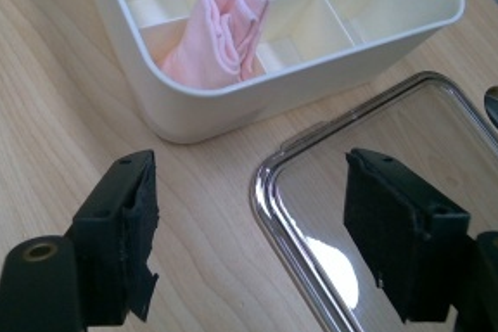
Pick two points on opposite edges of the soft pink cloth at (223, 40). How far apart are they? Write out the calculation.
Real size ≈ 4.2 cm
Opposite edges: (186, 19), (255, 58)
Size in the image = √((255 − 186)² + (58 − 19)²) = 79 px
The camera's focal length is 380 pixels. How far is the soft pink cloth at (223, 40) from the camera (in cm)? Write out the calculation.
Depth = focal length × real size / size in the image = 380 × 4.2 / 79 = 20.2 cm
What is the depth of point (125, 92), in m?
0.233
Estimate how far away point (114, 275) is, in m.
0.070
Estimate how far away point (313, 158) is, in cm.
24.5
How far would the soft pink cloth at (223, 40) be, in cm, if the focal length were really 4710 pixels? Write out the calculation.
Depth = focal length × real size / size in the image = 4710 × 4.2 / 79 = 250.4 cm
